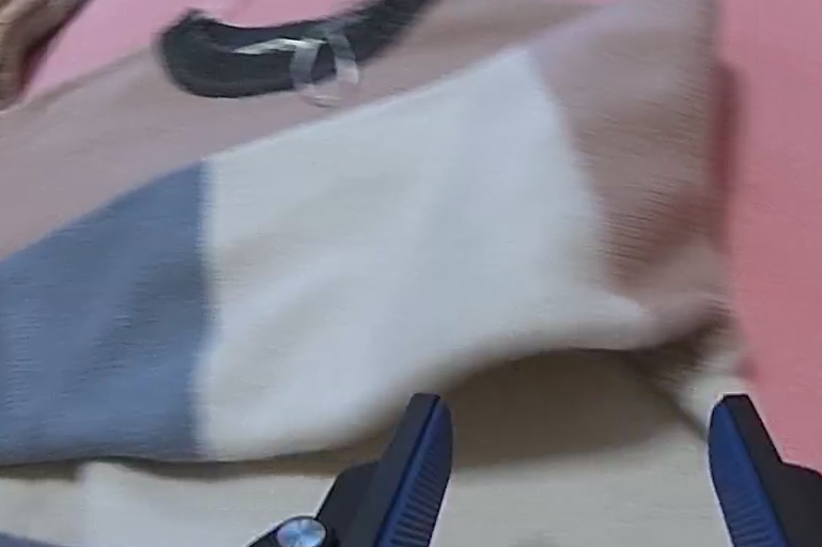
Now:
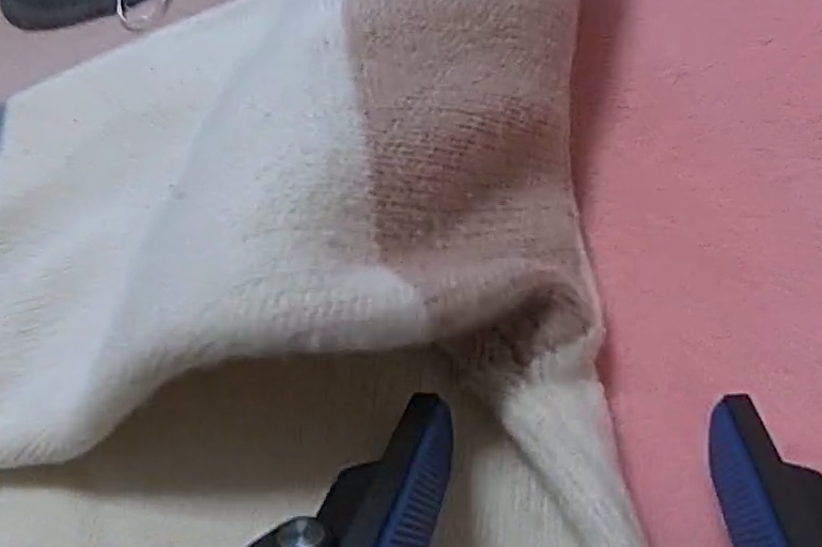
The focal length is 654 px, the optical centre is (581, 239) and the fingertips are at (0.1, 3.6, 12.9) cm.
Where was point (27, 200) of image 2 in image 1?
[248, 244]
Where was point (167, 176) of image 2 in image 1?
[402, 228]
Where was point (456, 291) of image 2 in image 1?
[666, 312]
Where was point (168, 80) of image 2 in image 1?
[380, 152]
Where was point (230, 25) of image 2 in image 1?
[428, 109]
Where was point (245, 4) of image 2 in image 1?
[438, 93]
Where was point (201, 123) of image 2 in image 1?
[429, 188]
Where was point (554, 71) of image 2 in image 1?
[702, 160]
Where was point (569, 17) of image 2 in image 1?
[708, 118]
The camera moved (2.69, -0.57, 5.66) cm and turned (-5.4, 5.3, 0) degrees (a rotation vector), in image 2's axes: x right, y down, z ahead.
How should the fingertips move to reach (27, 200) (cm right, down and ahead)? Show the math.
Same point in image 1: (248, 244)
Lens distortion: too large to triangulate
Estimated depth: about 13.6 cm
Right of the camera: about -15.8 cm
Down from the camera: about -1.1 cm
Offset = (right, down, depth) - fingertips = (-15.8, -1.1, 13.6) - (0.1, 3.6, 12.9) = (-15.9, -4.7, 0.7) cm
Is that point where the fingertips would close? no
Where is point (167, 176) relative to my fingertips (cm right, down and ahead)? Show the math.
Same point in image 1: (402, 228)
Lens distortion: too large to triangulate
Estimated depth: about 13.9 cm
Right of the camera: about -10.3 cm
Down from the camera: about -1.6 cm
Offset = (right, down, depth) - fingertips = (-10.3, -1.6, 13.9) - (0.1, 3.6, 12.9) = (-10.4, -5.2, 1.0) cm
Is that point where the fingertips would close? no
